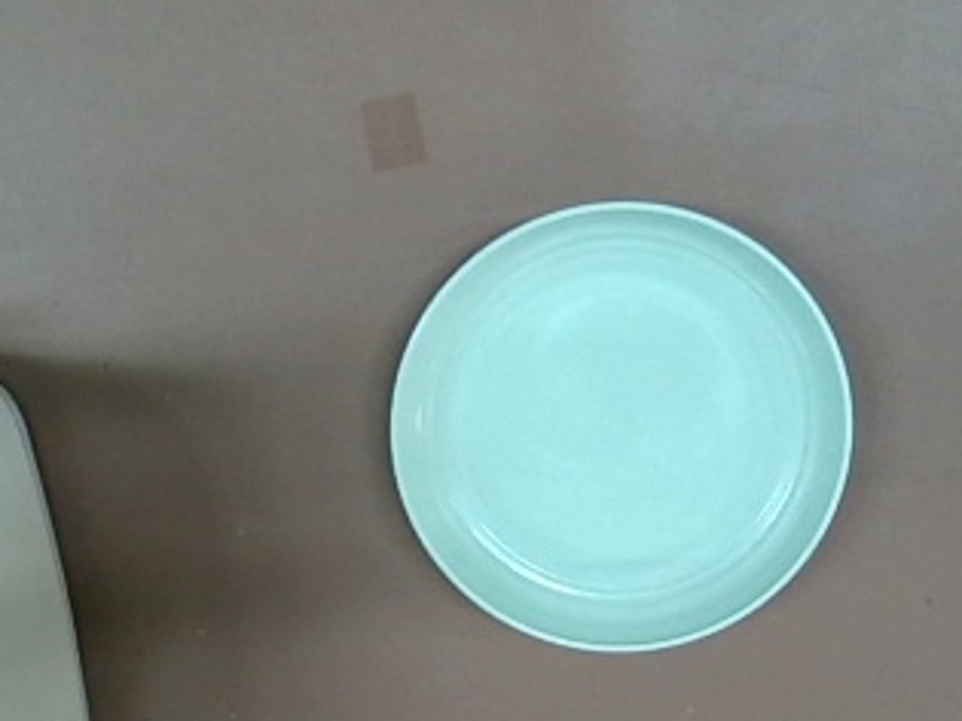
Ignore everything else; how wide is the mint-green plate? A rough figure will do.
8 inches or so.

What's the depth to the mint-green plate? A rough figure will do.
Its depth is about 21 inches.

